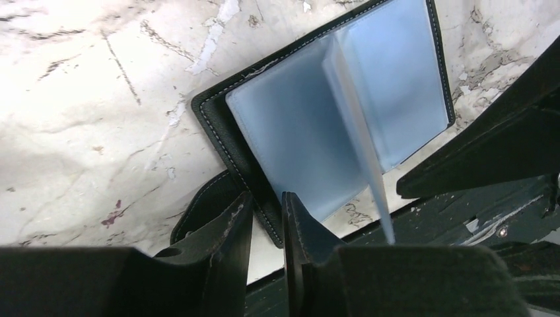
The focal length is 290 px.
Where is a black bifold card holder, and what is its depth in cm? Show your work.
Location: (360, 70)
Edge pixels: (272, 54), (351, 198)
Apparent size = √((351 − 272)² + (198 − 54)²) = 164 px
Real size ≈ 9.9 cm
Depth = focal length × real size ÷ apparent size = 290 × 9.9 ÷ 164 = 17.5 cm
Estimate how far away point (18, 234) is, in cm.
12.3
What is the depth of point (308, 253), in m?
0.070
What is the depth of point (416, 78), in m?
0.177
